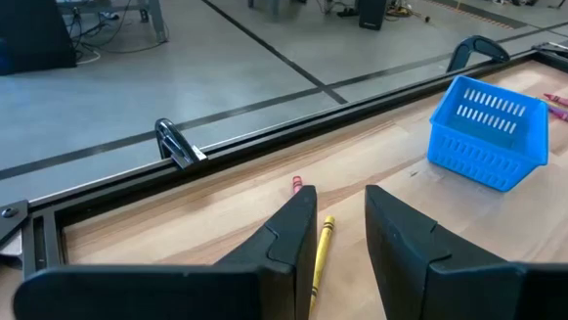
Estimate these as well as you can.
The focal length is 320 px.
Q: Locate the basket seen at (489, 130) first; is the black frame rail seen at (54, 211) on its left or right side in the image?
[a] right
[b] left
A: b
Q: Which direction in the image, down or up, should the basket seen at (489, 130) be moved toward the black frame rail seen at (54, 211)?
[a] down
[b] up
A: a
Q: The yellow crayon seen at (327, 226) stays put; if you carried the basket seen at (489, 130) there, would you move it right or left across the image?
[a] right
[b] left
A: b
